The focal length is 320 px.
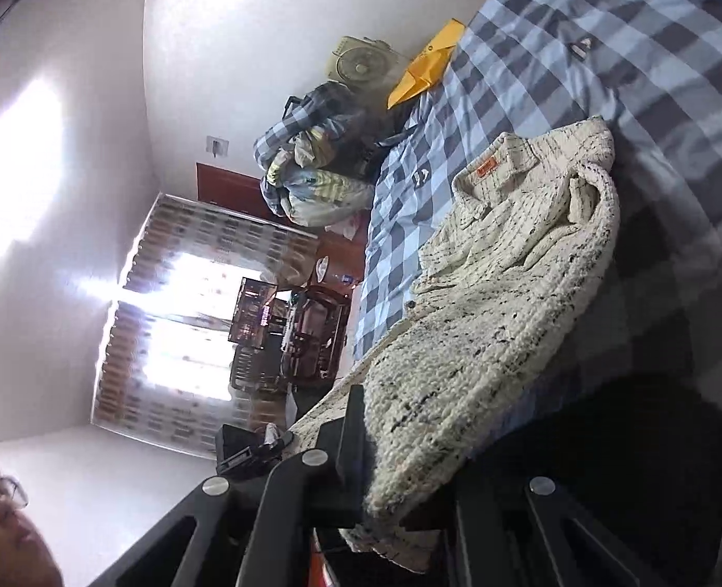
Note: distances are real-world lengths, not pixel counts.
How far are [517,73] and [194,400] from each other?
3.78m

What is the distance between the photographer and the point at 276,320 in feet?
8.78

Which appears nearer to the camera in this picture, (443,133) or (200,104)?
(443,133)

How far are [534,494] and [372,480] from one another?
0.04 m

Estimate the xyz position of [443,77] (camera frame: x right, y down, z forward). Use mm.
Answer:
(248, -694, 824)

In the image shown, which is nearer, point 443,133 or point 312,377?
point 443,133

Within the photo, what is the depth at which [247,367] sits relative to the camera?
9.802 feet

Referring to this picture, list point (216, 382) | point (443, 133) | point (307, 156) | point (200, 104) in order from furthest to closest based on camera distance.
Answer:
point (216, 382) > point (200, 104) > point (307, 156) > point (443, 133)

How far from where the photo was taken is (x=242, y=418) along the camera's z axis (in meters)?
3.23

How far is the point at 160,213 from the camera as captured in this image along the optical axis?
3531 millimetres

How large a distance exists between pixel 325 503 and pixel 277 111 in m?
3.00

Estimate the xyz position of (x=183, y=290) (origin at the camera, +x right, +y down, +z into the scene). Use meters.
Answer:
(-2.116, -0.067, 3.391)

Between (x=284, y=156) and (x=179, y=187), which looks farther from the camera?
(x=179, y=187)

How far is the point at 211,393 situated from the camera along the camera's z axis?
10.466 ft

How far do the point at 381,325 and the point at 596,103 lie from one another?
2.282ft

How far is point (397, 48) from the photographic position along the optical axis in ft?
5.12

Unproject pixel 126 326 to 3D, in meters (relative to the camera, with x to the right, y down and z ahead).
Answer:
(-2.722, 0.322, 2.962)

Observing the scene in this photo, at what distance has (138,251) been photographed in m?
3.26

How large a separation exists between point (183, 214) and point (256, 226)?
3.397 feet

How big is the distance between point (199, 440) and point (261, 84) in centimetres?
358.7

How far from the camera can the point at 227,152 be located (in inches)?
117.33

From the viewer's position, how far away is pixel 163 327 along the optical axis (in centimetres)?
317.0

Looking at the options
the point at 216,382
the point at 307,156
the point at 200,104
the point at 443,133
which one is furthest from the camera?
the point at 216,382
